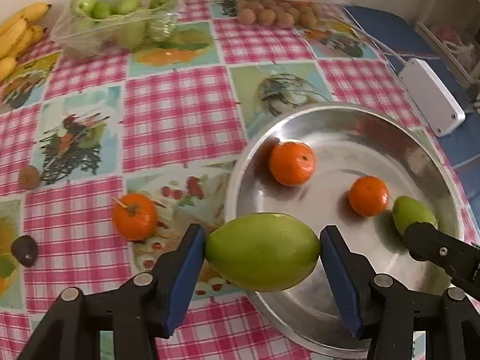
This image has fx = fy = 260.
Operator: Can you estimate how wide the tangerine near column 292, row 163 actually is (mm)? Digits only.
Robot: 39
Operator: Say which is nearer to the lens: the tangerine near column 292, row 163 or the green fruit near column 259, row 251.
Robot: green fruit
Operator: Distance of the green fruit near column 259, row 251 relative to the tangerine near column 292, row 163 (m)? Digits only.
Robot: 0.112
